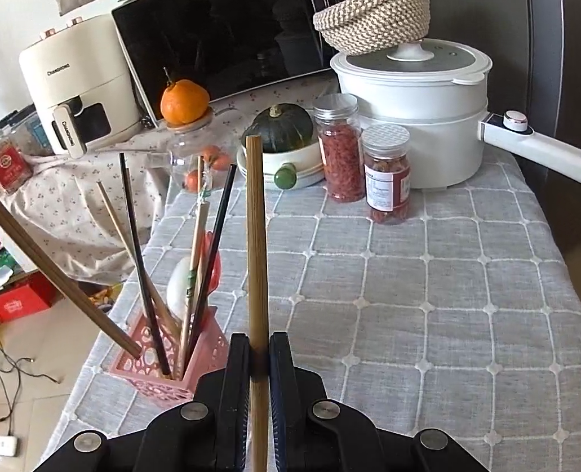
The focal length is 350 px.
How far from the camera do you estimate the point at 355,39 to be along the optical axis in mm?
400

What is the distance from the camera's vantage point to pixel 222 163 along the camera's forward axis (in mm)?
618

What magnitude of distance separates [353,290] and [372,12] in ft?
1.130

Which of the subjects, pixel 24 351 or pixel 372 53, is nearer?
pixel 372 53

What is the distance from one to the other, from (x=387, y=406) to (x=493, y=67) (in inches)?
23.27

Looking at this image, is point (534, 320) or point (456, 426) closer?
point (456, 426)

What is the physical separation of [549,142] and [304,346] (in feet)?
1.283

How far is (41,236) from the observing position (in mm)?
653

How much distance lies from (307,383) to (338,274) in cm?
31.3

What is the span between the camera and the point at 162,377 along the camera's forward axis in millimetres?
286

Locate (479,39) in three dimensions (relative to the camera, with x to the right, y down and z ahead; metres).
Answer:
(0.359, -0.369, 0.502)

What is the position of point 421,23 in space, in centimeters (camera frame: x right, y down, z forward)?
(17.7, -27.9, 37.1)

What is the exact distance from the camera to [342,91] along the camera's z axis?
1.498ft

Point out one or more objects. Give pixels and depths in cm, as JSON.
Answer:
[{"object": "white pot", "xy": [416, 107], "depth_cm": 38.2}, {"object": "grey checked tablecloth", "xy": [428, 286], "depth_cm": 36.1}]

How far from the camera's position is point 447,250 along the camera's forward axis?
39.2cm

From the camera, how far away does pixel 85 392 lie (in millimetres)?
330

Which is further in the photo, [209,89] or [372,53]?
[209,89]

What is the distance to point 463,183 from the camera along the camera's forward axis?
1.539 feet
